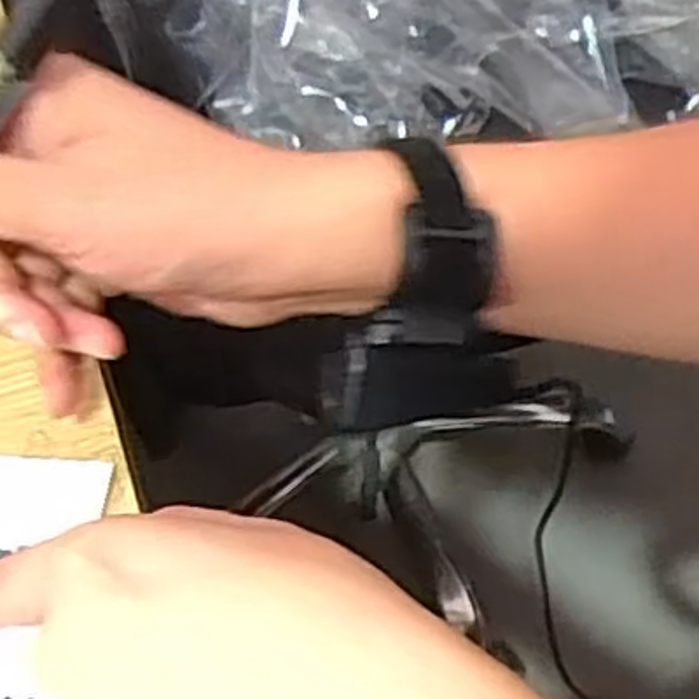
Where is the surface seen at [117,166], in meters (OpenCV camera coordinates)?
(-0.068, -0.052, 0.343)

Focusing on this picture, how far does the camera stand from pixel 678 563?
112.3 centimetres

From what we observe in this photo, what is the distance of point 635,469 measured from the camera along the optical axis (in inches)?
45.93

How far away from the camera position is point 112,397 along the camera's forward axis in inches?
15.87

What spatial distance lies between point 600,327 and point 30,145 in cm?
20.4

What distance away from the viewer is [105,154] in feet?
1.127

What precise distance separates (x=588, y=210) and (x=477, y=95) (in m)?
0.395

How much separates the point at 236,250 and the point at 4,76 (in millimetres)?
80

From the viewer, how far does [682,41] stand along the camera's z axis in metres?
0.863

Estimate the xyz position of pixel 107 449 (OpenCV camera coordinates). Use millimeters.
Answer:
(-85, 37, 389)

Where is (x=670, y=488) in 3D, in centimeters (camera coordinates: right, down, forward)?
(35.9, 15.4, 115.7)

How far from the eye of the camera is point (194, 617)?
251mm

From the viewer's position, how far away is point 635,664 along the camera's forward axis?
104.0 cm

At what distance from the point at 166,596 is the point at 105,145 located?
5.94 inches

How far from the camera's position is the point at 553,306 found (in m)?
0.393

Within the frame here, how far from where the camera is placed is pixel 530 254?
37.7 centimetres
